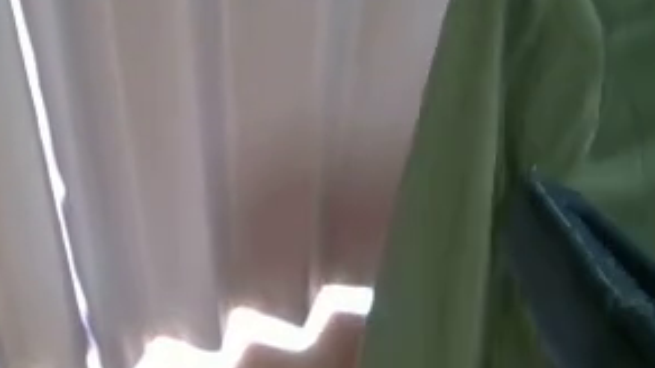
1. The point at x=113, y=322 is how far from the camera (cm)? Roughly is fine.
105 cm.
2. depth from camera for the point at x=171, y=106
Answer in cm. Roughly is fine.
89 cm.
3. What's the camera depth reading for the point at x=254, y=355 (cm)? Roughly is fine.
127 cm.
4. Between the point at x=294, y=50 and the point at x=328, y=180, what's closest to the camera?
The point at x=294, y=50.
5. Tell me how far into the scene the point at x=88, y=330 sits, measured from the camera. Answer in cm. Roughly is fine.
103 cm.
